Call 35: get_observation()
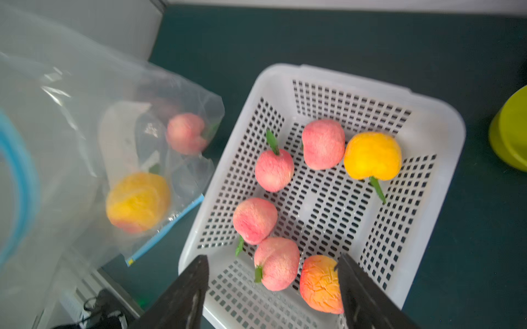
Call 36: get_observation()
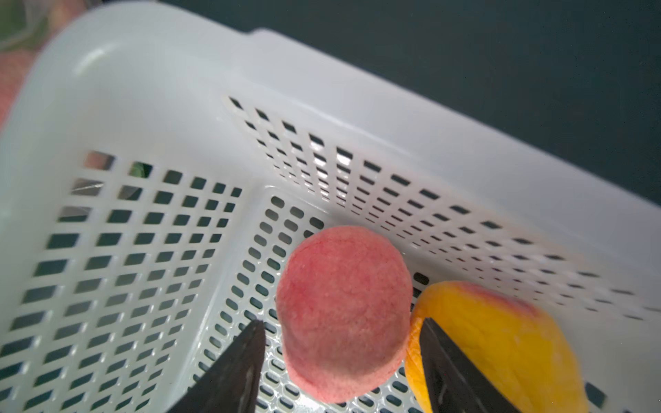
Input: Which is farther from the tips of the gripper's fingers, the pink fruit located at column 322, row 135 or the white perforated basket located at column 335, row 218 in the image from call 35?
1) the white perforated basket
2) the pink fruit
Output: 1
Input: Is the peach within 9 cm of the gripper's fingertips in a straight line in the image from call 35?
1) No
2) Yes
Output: 1
